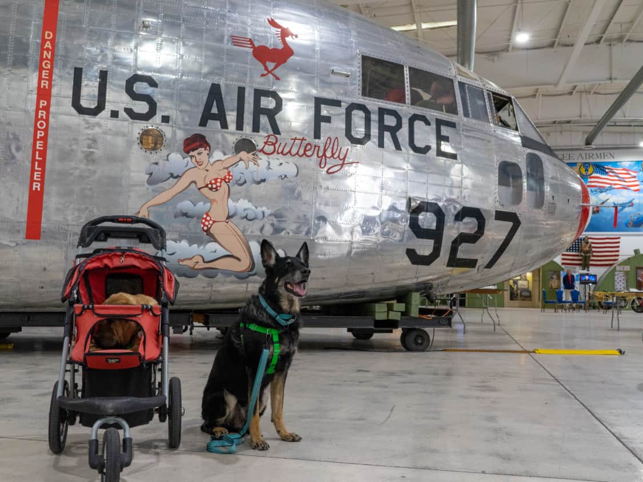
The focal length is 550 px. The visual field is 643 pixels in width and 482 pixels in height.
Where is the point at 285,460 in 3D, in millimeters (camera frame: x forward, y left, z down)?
(3331, 217, 1320)

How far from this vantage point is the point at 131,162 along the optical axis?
7110 mm

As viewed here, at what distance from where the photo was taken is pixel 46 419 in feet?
13.8

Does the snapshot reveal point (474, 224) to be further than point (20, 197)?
Yes

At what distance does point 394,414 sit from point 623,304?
3154 centimetres

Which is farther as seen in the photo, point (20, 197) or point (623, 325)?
point (623, 325)

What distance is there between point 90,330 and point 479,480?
231cm

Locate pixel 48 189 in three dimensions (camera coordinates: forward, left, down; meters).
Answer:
(6.85, 3.38, -0.64)

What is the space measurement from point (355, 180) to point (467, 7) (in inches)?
404

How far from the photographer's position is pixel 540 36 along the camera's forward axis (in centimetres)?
2434

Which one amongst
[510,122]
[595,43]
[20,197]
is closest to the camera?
[20,197]

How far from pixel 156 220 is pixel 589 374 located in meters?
5.77

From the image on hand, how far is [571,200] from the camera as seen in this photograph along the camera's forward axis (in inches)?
383

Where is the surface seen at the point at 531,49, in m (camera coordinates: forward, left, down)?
(25.61, -9.68, -8.83)

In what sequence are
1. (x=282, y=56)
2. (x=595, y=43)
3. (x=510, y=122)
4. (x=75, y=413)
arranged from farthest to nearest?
(x=595, y=43)
(x=510, y=122)
(x=282, y=56)
(x=75, y=413)

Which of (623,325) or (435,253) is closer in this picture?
(435,253)

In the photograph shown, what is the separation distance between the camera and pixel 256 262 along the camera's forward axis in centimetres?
763

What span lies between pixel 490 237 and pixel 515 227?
0.53 m

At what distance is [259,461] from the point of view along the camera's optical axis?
3.30 meters

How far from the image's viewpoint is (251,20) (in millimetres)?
7910

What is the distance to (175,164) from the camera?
7.26 m

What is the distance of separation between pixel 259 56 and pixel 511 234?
16.0 ft

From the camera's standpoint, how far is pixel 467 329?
1504 cm
